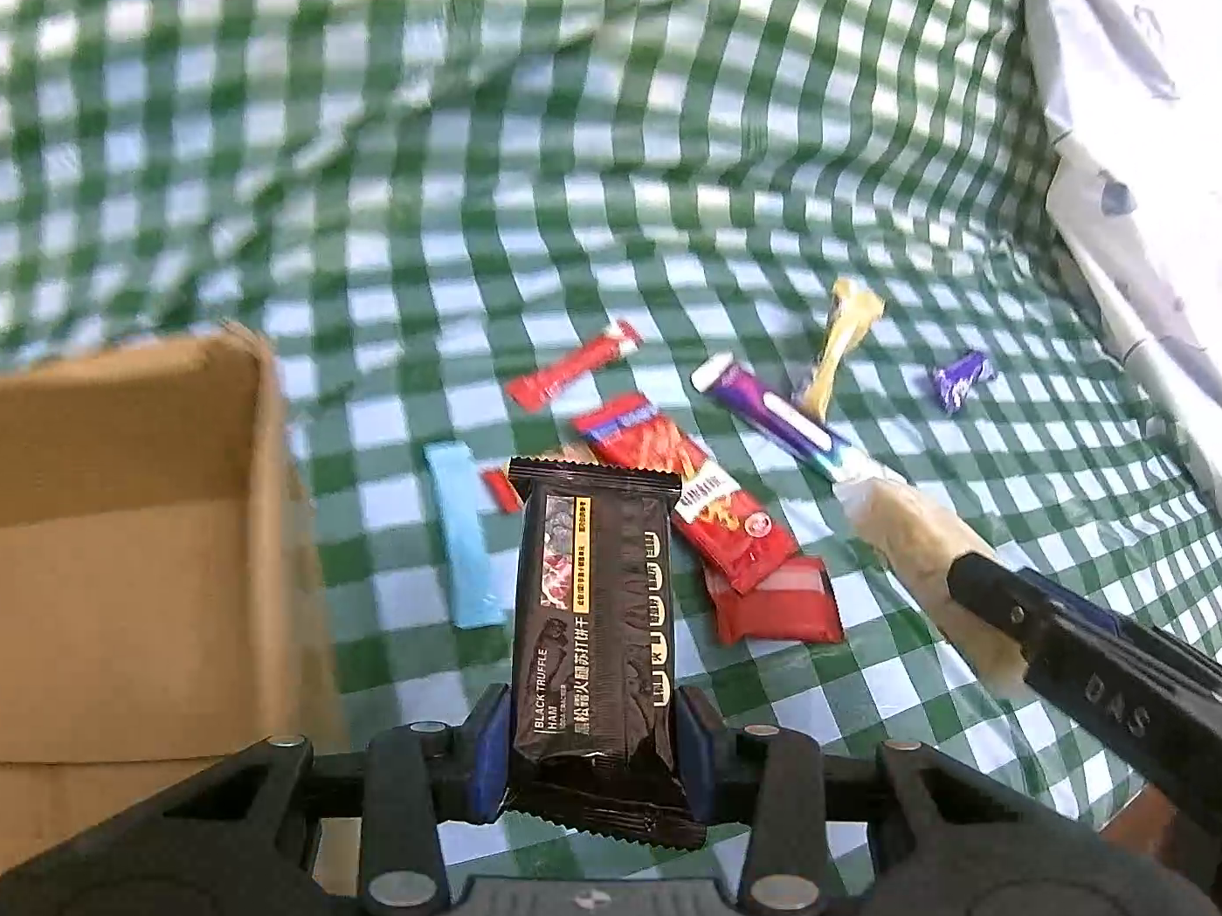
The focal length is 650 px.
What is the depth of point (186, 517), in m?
0.277
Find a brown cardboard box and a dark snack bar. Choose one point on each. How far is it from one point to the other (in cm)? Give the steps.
Brown cardboard box: at (118, 575), depth ≈ 25.3 cm
Dark snack bar: at (594, 607), depth ≈ 16.6 cm
Gap across the image ≈ 23.2 cm
Depth gap = 25.3 - 16.6 = 8.7 cm
Distance = sqrt(gap across the image^2 + depth gap^2) = sqrt(23.2^2 + 8.7^2) = 24.8 cm
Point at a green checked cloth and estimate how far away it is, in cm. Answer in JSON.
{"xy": [424, 174], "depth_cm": 43.6}
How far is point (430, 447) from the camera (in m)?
0.359
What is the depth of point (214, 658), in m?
0.248
